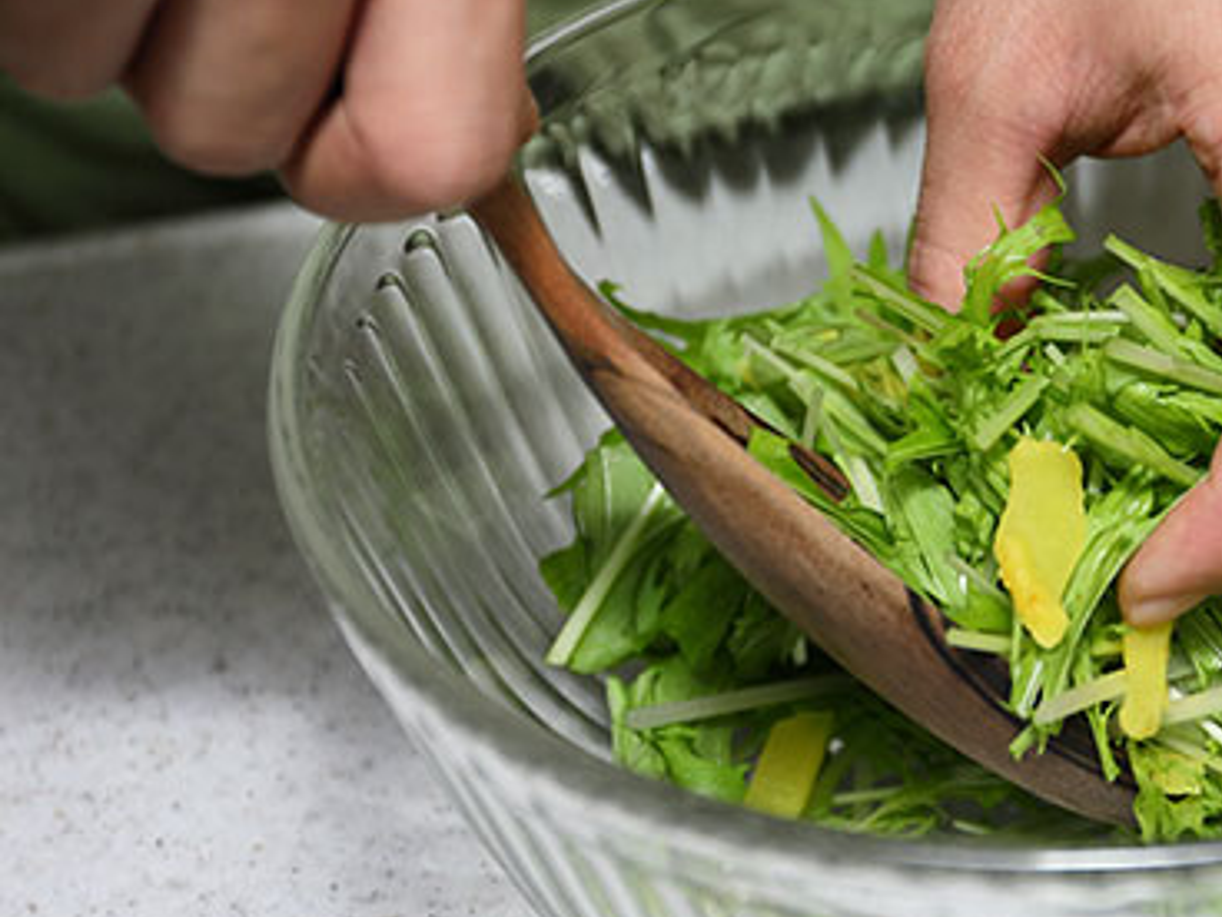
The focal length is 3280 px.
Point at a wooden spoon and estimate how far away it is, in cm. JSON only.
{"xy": [788, 529], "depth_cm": 50.0}
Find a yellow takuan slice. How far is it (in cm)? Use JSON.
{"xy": [1041, 533], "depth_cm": 50.9}
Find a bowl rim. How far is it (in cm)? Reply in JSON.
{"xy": [1120, 862], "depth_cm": 41.5}
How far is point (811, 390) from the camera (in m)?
0.55
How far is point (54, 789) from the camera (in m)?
0.57
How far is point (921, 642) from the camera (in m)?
0.50
